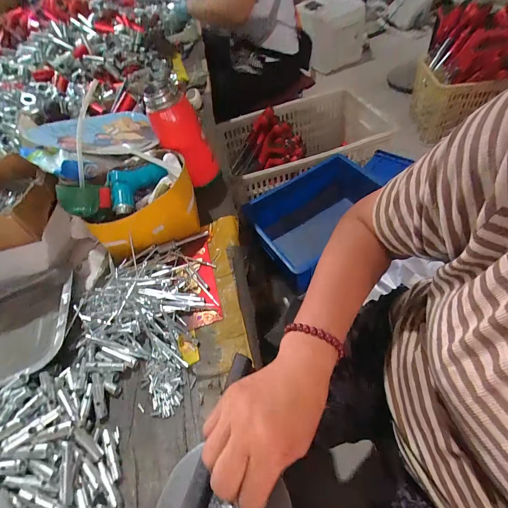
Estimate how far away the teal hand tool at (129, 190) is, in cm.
45.2
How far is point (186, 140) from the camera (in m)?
0.476
